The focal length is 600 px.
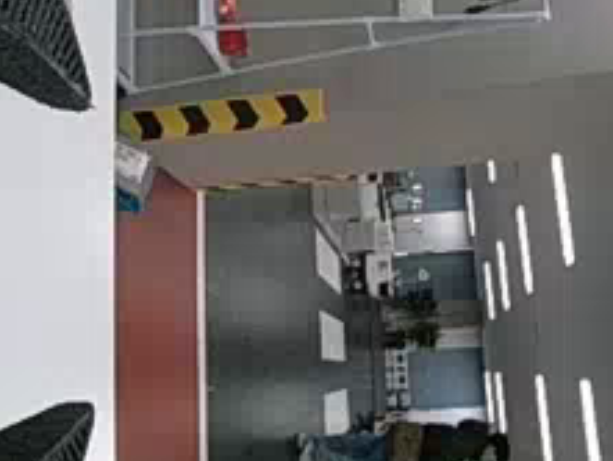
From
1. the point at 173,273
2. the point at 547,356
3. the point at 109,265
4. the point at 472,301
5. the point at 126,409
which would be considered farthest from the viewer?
the point at 472,301

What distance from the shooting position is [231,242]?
374.7 cm

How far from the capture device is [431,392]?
14.42m

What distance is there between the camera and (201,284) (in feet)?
10.22

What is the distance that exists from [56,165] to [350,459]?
19.486 feet

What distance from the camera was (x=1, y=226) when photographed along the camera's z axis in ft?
1.43

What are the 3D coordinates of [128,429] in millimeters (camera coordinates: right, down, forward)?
(-654, 734, 2215)

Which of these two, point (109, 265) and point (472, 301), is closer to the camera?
point (109, 265)

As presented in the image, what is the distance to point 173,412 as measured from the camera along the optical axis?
2.63 metres

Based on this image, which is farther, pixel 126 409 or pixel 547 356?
pixel 547 356

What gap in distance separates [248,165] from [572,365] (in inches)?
204.23

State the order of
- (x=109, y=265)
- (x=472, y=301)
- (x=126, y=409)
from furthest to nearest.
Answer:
(x=472, y=301), (x=126, y=409), (x=109, y=265)

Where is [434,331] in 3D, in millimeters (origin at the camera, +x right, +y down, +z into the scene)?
(3014, 2395, 14030)

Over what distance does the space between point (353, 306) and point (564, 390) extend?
3916 mm

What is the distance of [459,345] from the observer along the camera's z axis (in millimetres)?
14499

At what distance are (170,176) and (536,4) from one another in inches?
67.41

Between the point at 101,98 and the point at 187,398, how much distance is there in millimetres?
2424

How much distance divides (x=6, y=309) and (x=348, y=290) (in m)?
9.39

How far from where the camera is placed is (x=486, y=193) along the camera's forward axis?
11.27m

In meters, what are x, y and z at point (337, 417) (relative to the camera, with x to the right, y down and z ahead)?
(0.384, 2.340, 7.419)

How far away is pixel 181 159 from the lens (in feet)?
8.66

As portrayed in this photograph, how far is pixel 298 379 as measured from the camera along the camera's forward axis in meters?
5.42
